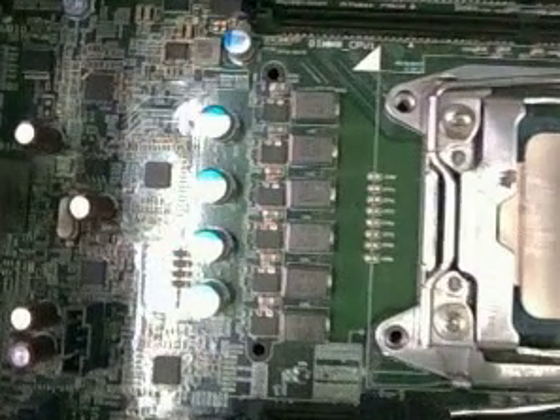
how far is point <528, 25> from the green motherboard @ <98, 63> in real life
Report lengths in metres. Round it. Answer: 0.11 metres.
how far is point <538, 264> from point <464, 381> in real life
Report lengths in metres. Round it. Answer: 0.03 metres.
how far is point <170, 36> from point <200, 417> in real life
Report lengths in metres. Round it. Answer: 0.09 metres.
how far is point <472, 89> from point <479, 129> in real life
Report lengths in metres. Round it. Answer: 0.01 metres.
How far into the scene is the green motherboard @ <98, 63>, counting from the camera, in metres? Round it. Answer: 0.19 metres.
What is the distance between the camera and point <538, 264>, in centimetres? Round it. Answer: 17 centimetres.
